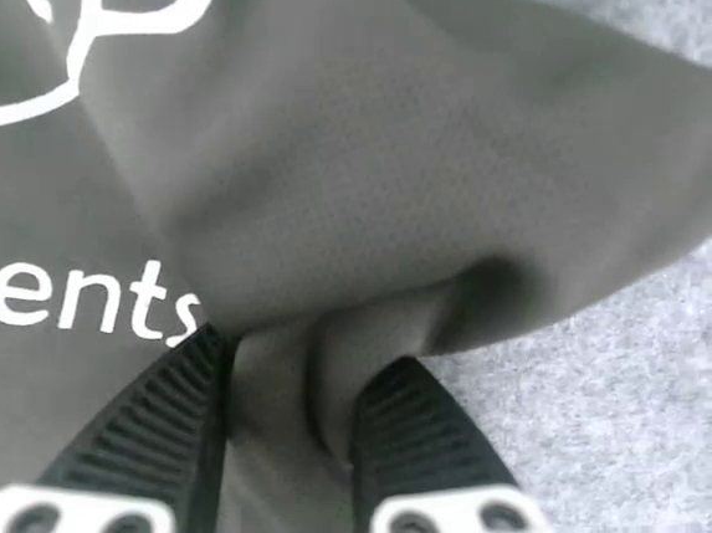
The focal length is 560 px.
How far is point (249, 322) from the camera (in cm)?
11.6
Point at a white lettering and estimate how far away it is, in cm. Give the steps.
Pixel: (0, 291)
Opposite edges: (19, 262), (19, 324)
Apparent span = 324 - 262 = 62 px
True span ~ 1.4 cm
Depth = focal length * true span / apparent span = 560 * 1.4 / 62 = 12.6 cm
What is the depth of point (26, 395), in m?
0.126
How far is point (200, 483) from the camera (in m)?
0.087
